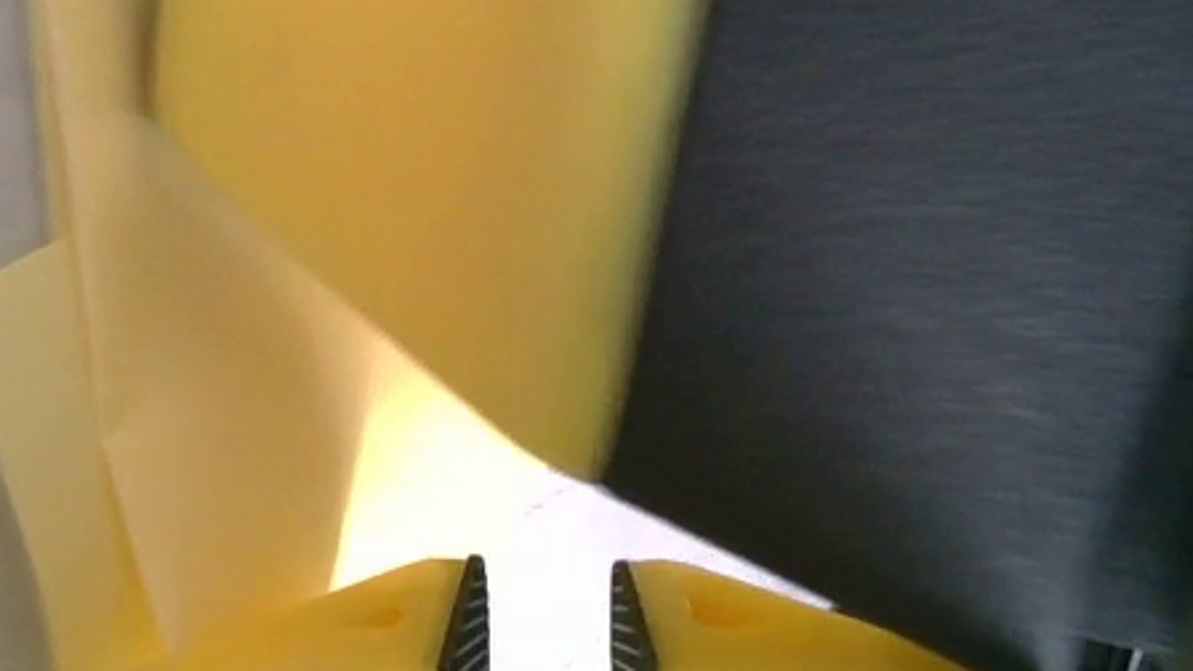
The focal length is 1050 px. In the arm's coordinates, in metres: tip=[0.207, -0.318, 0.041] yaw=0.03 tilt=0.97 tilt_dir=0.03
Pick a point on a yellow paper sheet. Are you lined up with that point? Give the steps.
Yellow paper sheet: pixel (262, 424)
Where the gripper would land if it went straight down: (340, 505)
Error right in the image ≈ -0.008 m
Error up in the image ≈ 0.015 m
Image right, in the arm's axes = (cos(yaw), sin(yaw)) = (cos(0.03), sin(0.03)) = (1.000, 0.030)
Image up, in the arm's axes = (-sin(yaw), cos(yaw)) = (-0.030, 1.000)
Move = error right × image right + error up × image up = -0.008 × (1.000, 0.030) + 0.015 × (-0.030, 1.000) = (-0.008, 0.015) m
Goal = tip + move = (0.207, -0.318) + (-0.008, 0.015) = (0.199, -0.303) m
Length of the move = √((-0.008)² + 0.015²) = 0.017 m
Lined up (within 0.02 m)? 0.017 < 0.02, so yes
